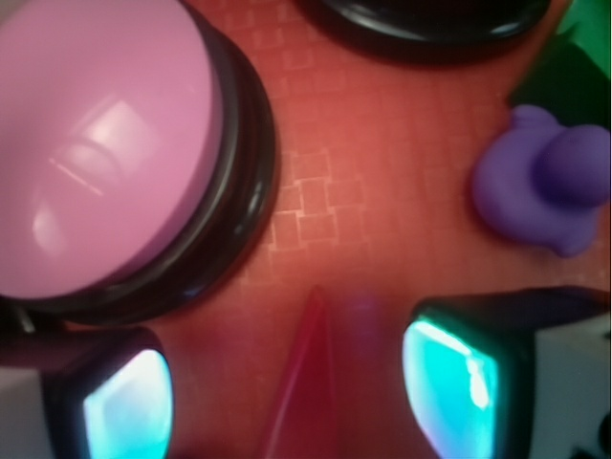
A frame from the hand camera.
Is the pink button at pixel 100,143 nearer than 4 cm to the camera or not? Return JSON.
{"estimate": false}

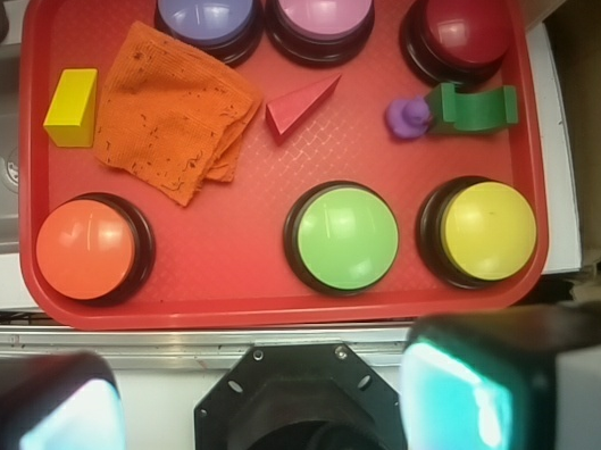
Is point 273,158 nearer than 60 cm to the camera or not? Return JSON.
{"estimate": true}

